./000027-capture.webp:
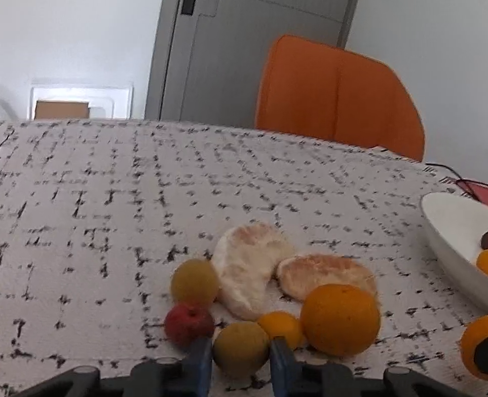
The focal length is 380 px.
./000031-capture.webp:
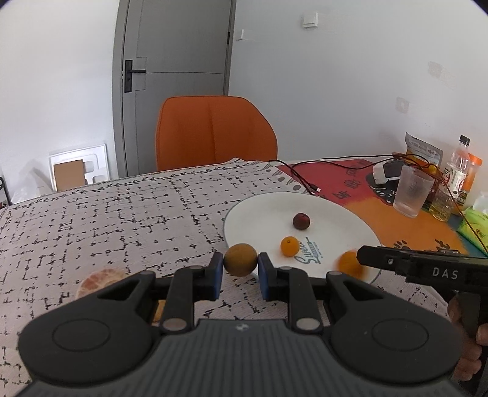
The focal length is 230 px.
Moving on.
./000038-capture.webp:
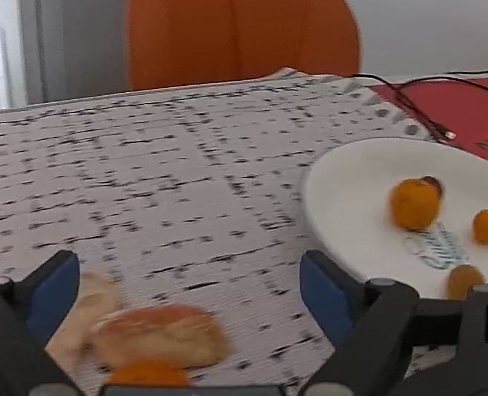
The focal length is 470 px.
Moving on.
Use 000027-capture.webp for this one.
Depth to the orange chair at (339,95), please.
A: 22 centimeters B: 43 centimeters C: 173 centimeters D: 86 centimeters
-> D
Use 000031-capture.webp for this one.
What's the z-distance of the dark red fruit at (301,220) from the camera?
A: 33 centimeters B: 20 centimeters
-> A
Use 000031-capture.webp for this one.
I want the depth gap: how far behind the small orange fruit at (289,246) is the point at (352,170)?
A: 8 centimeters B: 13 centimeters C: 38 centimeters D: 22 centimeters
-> C
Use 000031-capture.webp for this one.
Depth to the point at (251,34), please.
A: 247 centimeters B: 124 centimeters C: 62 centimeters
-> B
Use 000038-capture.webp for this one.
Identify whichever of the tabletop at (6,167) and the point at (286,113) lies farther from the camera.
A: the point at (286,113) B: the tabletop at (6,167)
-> A
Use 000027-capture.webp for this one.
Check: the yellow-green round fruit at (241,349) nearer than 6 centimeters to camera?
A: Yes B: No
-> B
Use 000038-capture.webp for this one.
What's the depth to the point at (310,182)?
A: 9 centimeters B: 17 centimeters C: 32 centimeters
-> C
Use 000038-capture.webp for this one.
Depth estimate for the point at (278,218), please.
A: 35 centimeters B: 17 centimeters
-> A
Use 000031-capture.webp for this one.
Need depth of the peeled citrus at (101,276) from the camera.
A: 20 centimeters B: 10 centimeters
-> A
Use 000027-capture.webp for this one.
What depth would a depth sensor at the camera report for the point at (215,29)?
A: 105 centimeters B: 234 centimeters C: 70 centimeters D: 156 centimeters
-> D
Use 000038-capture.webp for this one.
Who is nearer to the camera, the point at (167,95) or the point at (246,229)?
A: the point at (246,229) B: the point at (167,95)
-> A
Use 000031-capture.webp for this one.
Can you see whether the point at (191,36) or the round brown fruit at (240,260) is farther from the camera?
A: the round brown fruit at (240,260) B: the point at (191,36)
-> B
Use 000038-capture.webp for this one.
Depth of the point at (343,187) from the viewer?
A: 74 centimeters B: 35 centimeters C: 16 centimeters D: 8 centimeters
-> B
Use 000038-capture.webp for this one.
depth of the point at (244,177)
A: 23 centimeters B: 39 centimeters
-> B
